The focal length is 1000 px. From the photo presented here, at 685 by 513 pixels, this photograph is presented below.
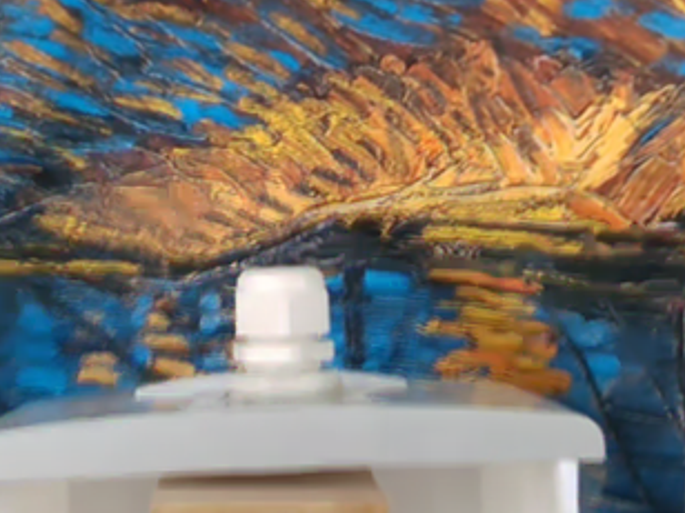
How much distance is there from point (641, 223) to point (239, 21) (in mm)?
195

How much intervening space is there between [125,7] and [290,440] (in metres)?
0.253

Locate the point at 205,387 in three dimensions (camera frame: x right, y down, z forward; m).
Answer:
(-0.040, 0.038, 0.290)

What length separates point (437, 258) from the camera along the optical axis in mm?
441

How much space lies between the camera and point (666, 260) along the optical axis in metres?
0.449

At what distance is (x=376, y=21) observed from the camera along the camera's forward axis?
44.2cm

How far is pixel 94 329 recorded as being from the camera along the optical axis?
1.412 ft

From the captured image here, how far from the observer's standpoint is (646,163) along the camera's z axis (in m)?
0.449

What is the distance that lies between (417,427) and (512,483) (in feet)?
0.133

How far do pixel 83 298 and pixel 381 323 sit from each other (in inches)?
5.14

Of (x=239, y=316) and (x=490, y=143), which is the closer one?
(x=239, y=316)

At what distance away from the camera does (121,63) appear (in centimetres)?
43.3

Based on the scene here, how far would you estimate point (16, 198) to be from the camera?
42.8 cm

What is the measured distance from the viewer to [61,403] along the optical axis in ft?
1.397

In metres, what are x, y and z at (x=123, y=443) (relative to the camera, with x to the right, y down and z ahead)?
(-0.055, 0.047, 0.247)

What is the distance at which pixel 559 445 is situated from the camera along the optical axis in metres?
0.254

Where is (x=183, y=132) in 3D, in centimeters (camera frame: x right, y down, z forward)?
(-6.9, -5.4, 43.5)

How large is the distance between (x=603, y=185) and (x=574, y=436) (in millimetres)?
214

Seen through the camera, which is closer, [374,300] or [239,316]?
[239,316]

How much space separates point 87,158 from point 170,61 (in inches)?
2.17

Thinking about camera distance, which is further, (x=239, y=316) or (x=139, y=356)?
(x=139, y=356)
